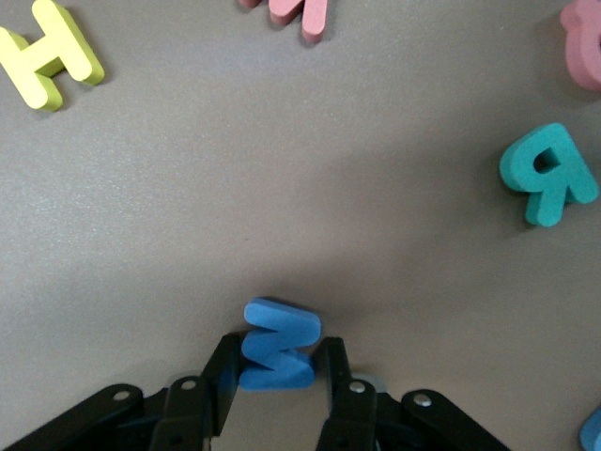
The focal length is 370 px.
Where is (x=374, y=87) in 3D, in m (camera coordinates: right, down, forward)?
(0.027, -0.055, 0.141)

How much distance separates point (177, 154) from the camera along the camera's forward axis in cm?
14.5

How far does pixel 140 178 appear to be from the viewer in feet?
0.479

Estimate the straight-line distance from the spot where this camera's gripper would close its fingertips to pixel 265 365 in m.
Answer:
0.016

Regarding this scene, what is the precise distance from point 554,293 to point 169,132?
6.70 inches

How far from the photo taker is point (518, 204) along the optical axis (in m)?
0.145

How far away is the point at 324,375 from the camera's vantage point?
0.509 feet

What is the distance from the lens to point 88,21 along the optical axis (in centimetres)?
13.9

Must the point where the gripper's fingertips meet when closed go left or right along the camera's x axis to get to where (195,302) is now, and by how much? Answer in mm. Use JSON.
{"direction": "left", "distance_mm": 35}

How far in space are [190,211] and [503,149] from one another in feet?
0.418

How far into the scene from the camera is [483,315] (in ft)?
0.496

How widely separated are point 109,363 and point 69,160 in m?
0.087

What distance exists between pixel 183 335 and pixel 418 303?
3.93 inches

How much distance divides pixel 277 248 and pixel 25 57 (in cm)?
11.8

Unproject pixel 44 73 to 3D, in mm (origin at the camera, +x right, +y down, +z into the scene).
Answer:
(-99, -60, 138)

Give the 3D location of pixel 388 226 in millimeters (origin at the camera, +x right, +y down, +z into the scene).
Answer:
(34, -1, 147)

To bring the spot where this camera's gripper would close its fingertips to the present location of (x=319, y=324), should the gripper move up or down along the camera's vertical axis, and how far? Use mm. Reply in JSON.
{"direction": "up", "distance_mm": 24}

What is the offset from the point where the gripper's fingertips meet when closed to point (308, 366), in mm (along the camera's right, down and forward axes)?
(12, -7, -17)

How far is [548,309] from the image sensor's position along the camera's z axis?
15.0 cm

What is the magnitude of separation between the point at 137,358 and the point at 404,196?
0.431 ft

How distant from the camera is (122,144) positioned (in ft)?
0.474

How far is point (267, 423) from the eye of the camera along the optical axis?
6.23 inches
